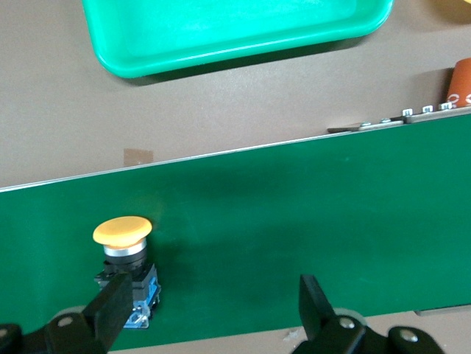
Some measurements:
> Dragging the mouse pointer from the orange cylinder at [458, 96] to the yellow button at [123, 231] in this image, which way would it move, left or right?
left
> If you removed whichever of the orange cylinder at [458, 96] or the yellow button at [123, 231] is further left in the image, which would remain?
the orange cylinder
